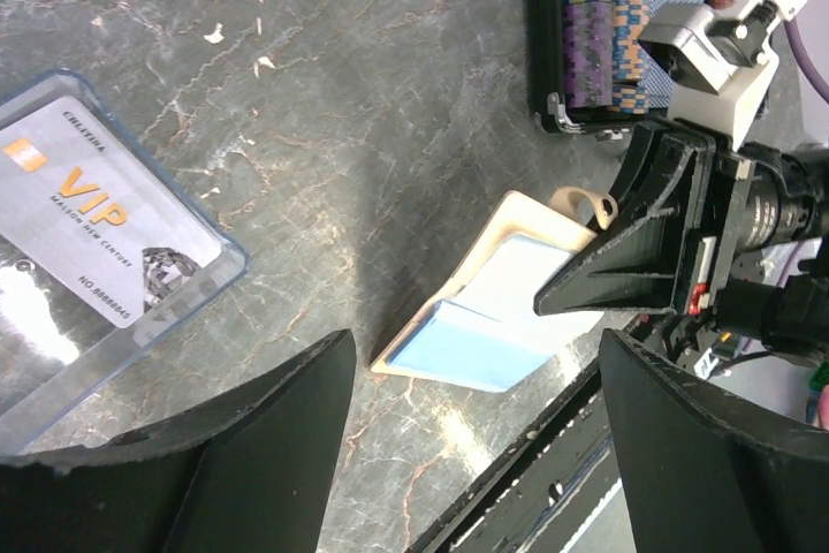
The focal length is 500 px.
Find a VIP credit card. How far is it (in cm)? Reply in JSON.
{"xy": [83, 210], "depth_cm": 20.8}
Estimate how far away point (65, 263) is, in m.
0.207
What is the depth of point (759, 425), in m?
0.079
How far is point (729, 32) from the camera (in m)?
0.230
